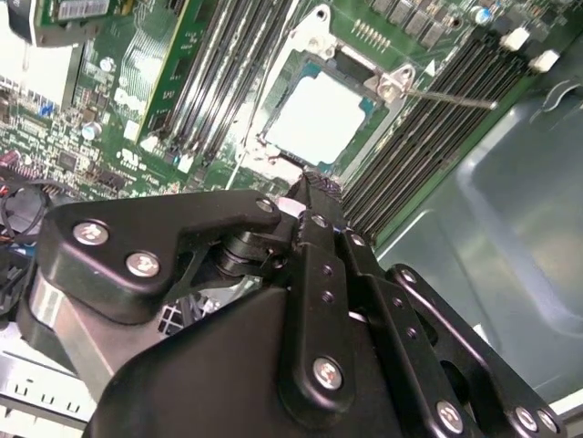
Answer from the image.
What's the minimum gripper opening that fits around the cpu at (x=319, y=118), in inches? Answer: The estimated width of the cpu at (x=319, y=118) is 1.7 in.
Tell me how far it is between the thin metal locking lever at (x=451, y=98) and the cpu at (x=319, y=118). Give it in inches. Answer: The Euclidean distance from the thin metal locking lever at (x=451, y=98) to the cpu at (x=319, y=118) measures 3.0 in.
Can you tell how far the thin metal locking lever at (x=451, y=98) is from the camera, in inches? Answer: The camera is separated from the thin metal locking lever at (x=451, y=98) by 8.0 in.
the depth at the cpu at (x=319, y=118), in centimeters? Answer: In this image, the depth of the cpu at (x=319, y=118) is roughly 20.8 cm.
